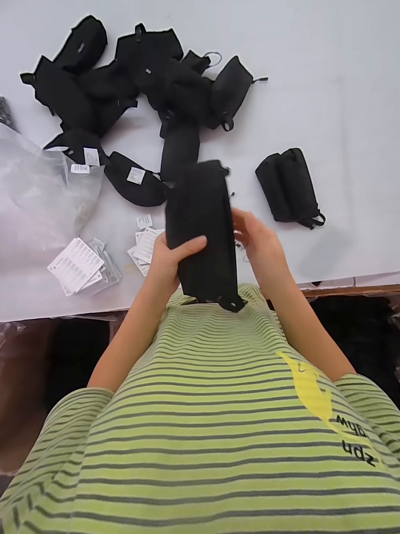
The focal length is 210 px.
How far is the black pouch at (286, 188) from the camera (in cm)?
57.5
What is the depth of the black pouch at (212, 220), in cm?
29.9
